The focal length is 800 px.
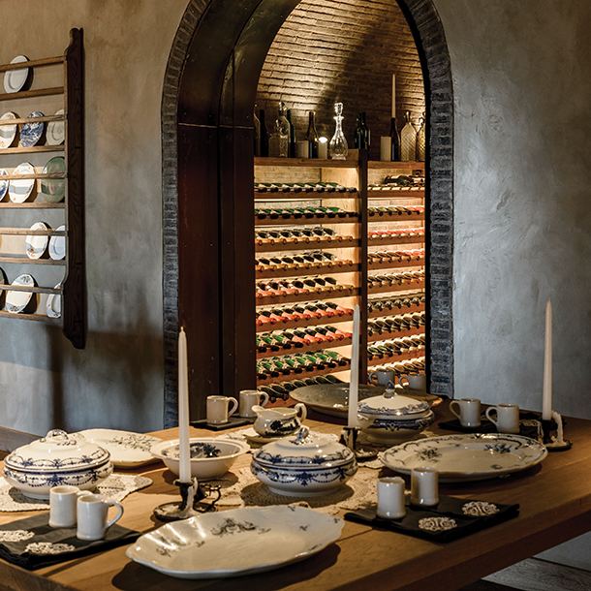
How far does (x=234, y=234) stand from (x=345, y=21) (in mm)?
2742

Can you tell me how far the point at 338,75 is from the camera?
694cm

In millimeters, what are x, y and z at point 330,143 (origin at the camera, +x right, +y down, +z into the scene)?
(279, -1196, 6320)

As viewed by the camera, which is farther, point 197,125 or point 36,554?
point 197,125

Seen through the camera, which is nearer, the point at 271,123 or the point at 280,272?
the point at 280,272

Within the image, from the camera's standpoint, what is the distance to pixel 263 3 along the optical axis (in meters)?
4.38

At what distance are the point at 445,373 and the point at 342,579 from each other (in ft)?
7.35

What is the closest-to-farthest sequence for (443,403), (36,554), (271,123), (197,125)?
(36,554), (443,403), (197,125), (271,123)

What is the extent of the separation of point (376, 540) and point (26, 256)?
453cm

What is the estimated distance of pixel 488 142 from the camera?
3.35m

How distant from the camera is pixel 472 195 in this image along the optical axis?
11.2ft

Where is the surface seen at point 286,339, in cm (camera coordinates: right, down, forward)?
(-7, 32, 578)

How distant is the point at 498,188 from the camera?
3.34 meters

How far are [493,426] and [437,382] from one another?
3.85 ft

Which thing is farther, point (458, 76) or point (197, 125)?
point (197, 125)

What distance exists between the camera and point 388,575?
1374 millimetres

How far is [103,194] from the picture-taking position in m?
5.02

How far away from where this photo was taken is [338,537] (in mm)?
1438

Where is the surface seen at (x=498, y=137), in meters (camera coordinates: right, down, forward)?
(0.84, -0.66, 3.32)

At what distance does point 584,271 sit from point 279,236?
285 centimetres

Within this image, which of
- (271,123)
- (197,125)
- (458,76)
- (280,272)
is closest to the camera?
(458,76)

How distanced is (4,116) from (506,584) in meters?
4.41

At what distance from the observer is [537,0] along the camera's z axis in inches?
125
